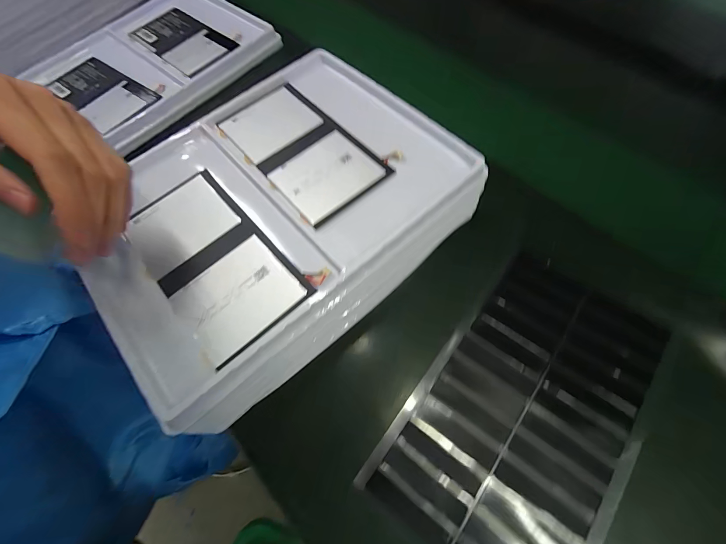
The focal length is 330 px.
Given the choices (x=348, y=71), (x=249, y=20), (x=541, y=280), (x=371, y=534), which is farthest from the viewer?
(x=249, y=20)

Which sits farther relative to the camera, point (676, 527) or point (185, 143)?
point (676, 527)

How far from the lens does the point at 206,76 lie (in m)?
0.466

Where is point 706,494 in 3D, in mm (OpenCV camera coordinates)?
(777, 504, 747)

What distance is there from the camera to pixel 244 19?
51.4 centimetres

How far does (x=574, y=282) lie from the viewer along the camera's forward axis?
1.033ft

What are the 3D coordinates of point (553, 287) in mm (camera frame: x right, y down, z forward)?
(183, 15, 317)

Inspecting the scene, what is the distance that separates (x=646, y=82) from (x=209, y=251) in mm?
590

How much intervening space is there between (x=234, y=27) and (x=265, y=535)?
2.276 ft

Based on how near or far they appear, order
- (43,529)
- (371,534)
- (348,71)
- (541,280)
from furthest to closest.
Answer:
(348,71)
(541,280)
(371,534)
(43,529)

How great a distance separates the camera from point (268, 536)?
0.372 meters

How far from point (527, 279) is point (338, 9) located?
25.53 inches

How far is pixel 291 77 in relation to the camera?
365 mm

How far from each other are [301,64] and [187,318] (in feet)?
0.965

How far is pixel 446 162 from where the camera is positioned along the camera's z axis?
0.977ft

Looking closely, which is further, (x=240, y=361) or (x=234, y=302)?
(x=234, y=302)

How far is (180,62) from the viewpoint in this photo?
48.3 cm

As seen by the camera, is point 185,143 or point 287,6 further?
point 287,6

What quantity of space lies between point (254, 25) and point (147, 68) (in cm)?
16.9

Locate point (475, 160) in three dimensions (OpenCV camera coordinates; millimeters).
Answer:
(99, -97, 289)

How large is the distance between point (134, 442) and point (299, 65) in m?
0.420

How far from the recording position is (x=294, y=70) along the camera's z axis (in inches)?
14.33

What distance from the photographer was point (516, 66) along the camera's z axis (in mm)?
496
